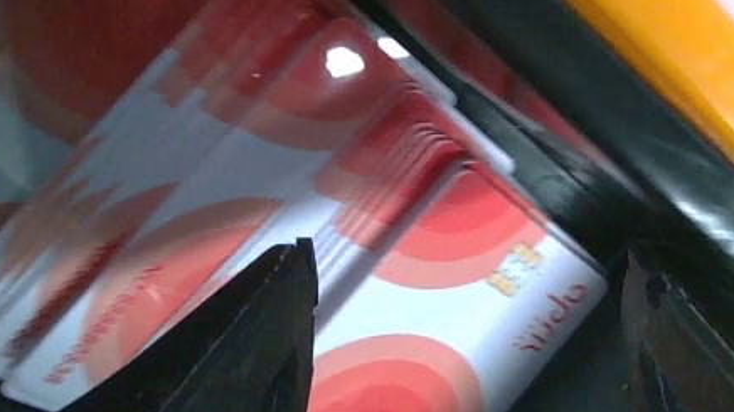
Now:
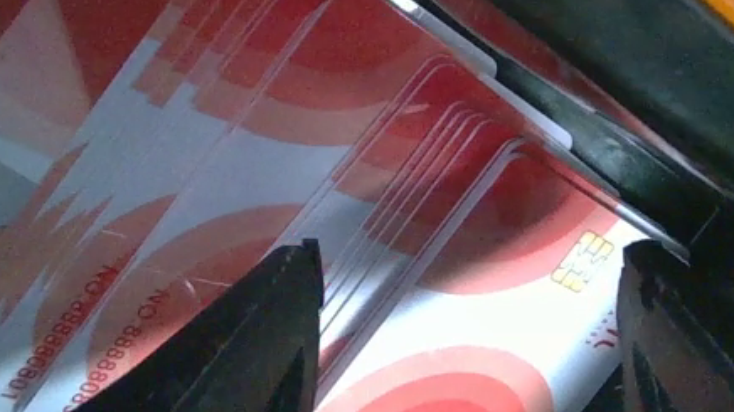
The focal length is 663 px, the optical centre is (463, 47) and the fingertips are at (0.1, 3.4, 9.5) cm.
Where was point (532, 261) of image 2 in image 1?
[471, 264]
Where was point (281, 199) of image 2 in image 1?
[267, 192]
